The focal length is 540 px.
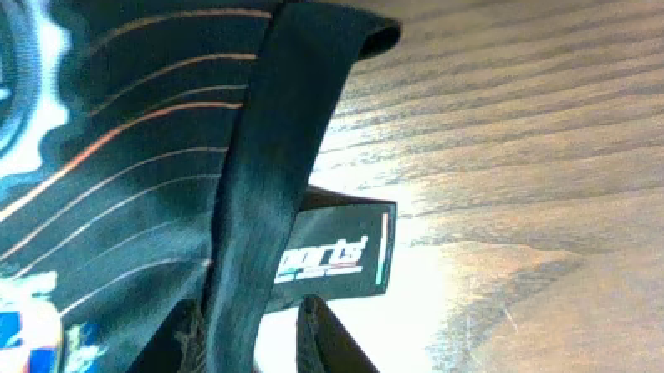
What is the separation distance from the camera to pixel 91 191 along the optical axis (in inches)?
5.32

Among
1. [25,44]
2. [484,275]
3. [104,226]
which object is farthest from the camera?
[484,275]

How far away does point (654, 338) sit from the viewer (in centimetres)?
18.4

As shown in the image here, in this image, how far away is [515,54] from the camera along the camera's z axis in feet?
0.47

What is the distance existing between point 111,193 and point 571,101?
0.12 meters

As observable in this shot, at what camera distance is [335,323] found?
84mm

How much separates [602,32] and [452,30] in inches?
1.50

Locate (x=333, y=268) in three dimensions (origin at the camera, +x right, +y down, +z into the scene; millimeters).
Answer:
(0, 23, 157)

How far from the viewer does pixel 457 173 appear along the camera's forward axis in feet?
0.51

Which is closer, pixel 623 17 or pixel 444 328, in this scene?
pixel 623 17

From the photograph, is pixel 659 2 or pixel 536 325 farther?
pixel 536 325

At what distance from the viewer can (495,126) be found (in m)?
0.15

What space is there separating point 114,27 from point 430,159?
8.9 cm

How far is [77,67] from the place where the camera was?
4.86 inches

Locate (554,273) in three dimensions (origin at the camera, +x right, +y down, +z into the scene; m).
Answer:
(0.063, 0.025, 0.171)

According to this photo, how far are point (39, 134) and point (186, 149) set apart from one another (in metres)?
0.04

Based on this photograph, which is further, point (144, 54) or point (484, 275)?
point (484, 275)

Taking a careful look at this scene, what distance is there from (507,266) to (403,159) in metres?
0.05

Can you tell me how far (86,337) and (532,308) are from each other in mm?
131

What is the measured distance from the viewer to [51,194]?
13.3 centimetres

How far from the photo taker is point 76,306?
14.6cm

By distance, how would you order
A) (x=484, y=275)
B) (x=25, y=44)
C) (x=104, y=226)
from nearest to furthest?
(x=25, y=44) < (x=104, y=226) < (x=484, y=275)

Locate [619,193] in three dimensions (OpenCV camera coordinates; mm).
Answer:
(78, 1, 164)
